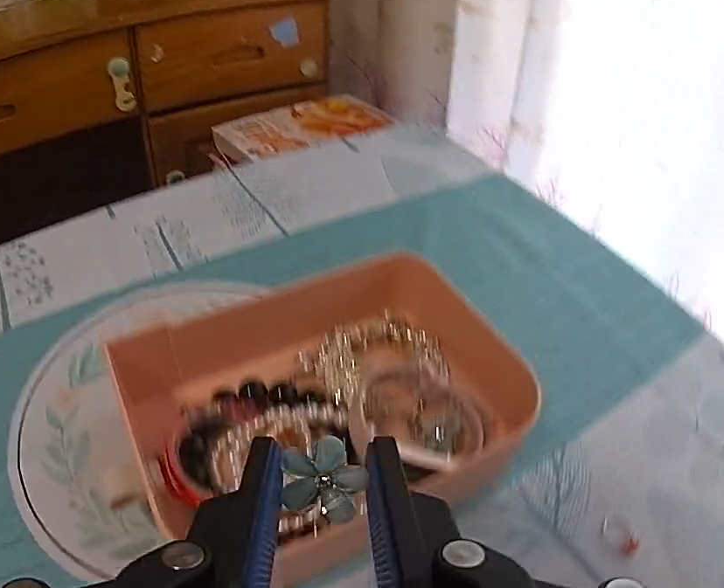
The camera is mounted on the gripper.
Find which of the spot at (142, 46) and the spot at (290, 572) lies farther from the camera.
The spot at (142, 46)
The spot at (365, 74) — depth? [cm] Round it.
92 cm
how far is the spot at (142, 46) from the spot at (19, 259) in real life
[cm] Round it.
52 cm
Work out how far the spot at (19, 259) is from the camera's viewpoint. [cm] Round it.
35 cm
From where this photo was taken, how far away is the spot at (136, 190)? [cm] Round it.
87 cm
